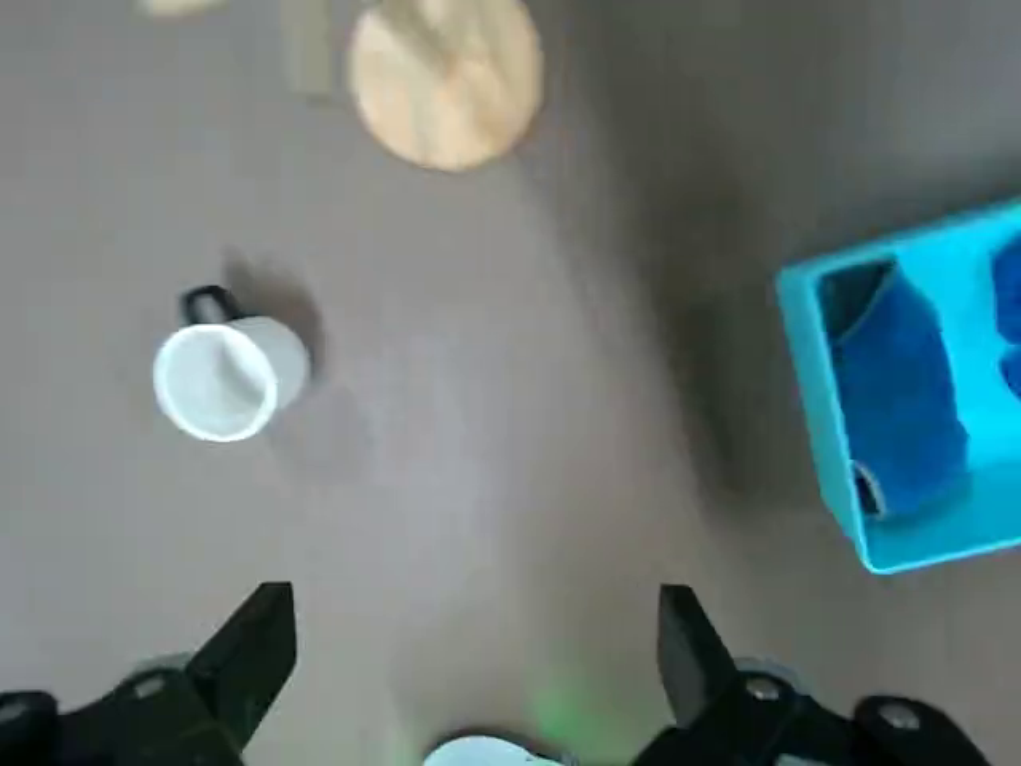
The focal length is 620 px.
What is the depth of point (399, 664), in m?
0.628
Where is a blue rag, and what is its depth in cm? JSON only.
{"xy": [890, 366], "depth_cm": 47.7}
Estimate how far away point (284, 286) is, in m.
0.542
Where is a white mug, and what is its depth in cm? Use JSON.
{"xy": [228, 371], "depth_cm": 56.7}
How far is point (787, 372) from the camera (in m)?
0.526
